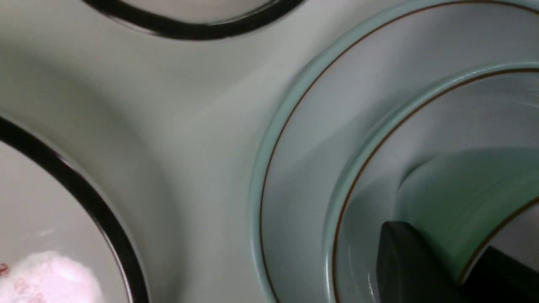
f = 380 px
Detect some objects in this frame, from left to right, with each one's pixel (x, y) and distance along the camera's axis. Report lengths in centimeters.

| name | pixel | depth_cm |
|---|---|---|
| white plate black rim | [15, 136] | 13.0 |
| white plate black rim | [155, 24] | 14.9 |

